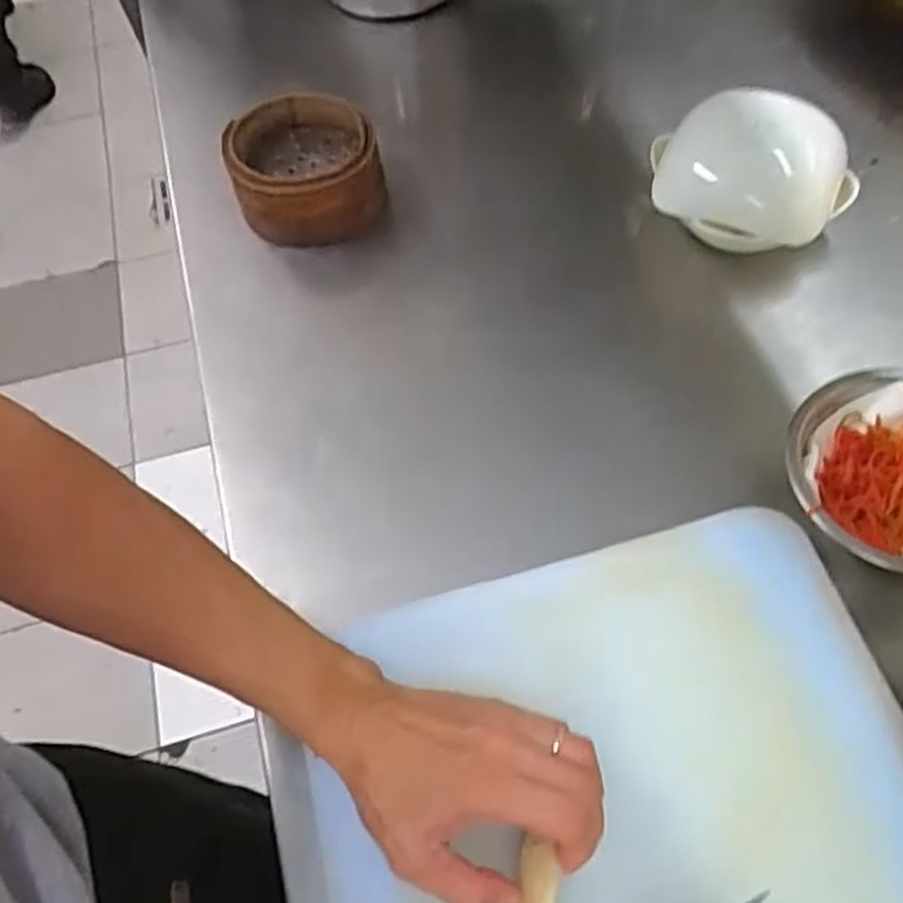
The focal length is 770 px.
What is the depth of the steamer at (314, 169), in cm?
68.9
